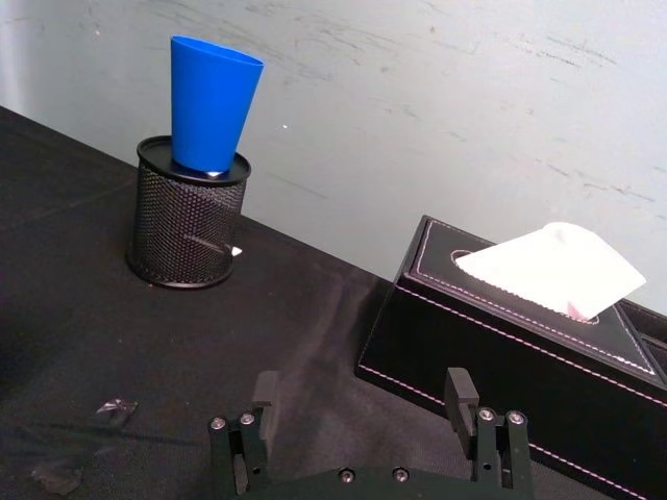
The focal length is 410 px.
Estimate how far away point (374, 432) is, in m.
0.27
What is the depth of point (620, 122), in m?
0.53
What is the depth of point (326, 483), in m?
0.11
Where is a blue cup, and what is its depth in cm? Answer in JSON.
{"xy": [214, 77], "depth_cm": 26.2}
